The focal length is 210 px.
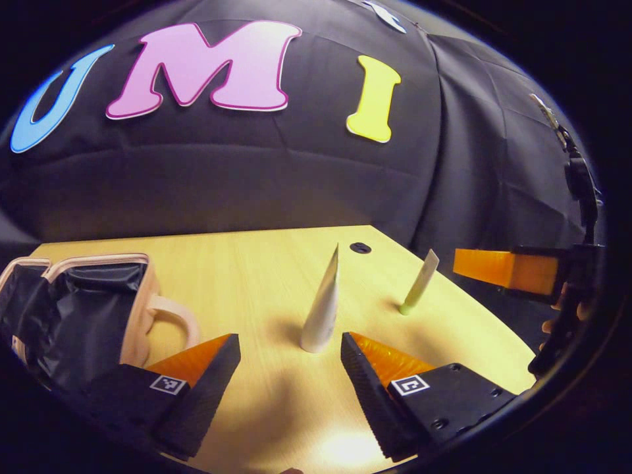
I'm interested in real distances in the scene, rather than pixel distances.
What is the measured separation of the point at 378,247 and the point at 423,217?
1.142ft

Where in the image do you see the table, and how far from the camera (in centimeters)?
[265, 276], 36.4 centimeters

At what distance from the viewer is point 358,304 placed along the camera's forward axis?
33.8cm

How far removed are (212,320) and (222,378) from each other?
19.3 cm

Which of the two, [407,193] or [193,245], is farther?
[407,193]

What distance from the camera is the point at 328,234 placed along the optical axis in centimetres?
55.5

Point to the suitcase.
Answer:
(74, 309)

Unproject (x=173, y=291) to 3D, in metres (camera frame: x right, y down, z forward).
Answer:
(-0.225, 0.100, 0.270)

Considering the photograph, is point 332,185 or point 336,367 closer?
point 336,367

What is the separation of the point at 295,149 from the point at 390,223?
43.4 centimetres

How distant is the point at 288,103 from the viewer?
13.24 inches

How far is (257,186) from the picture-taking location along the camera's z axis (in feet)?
1.389

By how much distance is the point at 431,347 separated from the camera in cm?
24.9

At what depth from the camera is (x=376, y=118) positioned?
43.7cm

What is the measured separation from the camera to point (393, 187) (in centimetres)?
59.5

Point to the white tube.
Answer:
[323,306]

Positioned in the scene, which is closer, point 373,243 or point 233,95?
point 233,95

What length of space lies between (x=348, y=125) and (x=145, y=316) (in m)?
0.546

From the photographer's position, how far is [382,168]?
21.14 inches

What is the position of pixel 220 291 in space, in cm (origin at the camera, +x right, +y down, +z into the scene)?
(-15.2, 10.1, 30.2)
